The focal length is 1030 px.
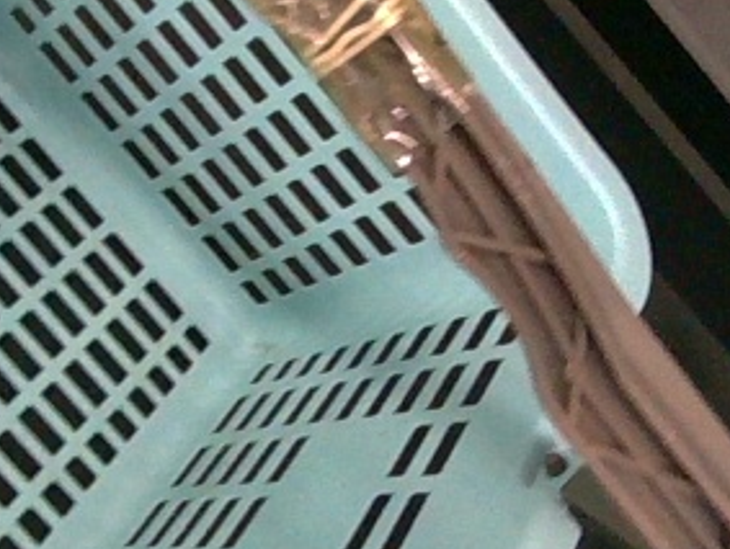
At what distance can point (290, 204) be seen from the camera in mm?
447

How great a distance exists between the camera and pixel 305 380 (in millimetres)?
446

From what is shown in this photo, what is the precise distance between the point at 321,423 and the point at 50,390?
0.12 meters

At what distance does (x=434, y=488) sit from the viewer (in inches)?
12.75

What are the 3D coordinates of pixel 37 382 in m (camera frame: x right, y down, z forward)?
(-0.136, 0.045, 0.423)

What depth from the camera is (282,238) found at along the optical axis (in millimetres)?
458

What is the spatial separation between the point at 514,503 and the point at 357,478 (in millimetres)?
71

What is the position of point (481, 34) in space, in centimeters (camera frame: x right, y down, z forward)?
(4.1, -8.5, 36.1)

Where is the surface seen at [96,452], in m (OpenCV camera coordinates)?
(-0.113, 0.074, 0.433)

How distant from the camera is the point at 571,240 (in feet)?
0.47

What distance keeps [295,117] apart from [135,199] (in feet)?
0.33

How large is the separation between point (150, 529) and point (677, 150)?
457 millimetres

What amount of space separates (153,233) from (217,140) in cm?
6.4

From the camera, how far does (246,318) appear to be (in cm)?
49.2

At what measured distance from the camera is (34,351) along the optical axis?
1.395ft

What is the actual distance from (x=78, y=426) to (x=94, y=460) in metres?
0.01

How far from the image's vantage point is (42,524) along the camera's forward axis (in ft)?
1.34

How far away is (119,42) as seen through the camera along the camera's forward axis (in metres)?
0.43
